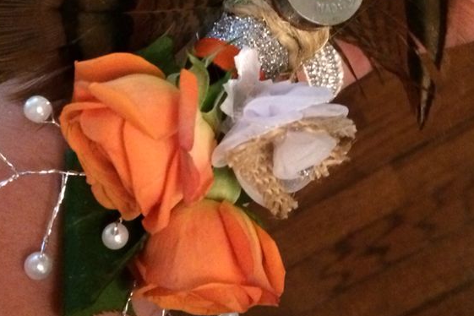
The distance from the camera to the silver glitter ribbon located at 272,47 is 289 mm.
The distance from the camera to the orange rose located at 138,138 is 244 mm.
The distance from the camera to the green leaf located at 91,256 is 271 mm.
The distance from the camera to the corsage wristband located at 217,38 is 290 mm.
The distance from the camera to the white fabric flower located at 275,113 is 247 mm.
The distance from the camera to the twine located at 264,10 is 287 mm.
